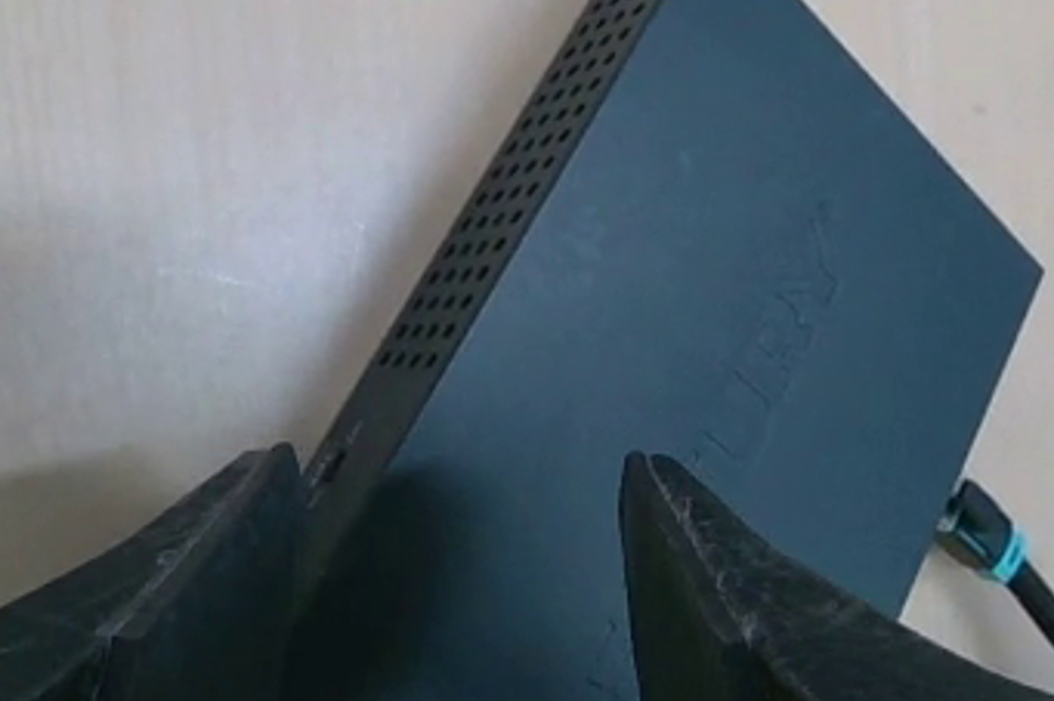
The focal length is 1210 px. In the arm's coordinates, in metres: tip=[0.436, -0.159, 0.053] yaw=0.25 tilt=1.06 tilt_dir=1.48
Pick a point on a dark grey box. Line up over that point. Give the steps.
Dark grey box: at (715, 264)
Spot straight below the gripper: (423, 474)
Gap right in the image: about 0.050 m
Gap up in the image: about 0.031 m
Image right, in the arm's axes = (cos(yaw), sin(yaw)) = (cos(0.25), sin(0.25)) = (0.969, 0.247)
Image up, in the arm's axes = (-sin(yaw), cos(yaw)) = (-0.247, 0.969)
Move = gap right * image right + gap up * image up = 0.050 * (0.969, 0.247) + 0.031 * (-0.247, 0.969) = (0.041, 0.042) m
Target = tip + move = (0.436, -0.159) + (0.041, 0.042) = (0.477, -0.117) m
Distance to move = sqrt(0.041^2 + 0.042^2) = 0.059 m
Lined up before the move (within 0.02 m)? 0.059 >= 0.02, so no
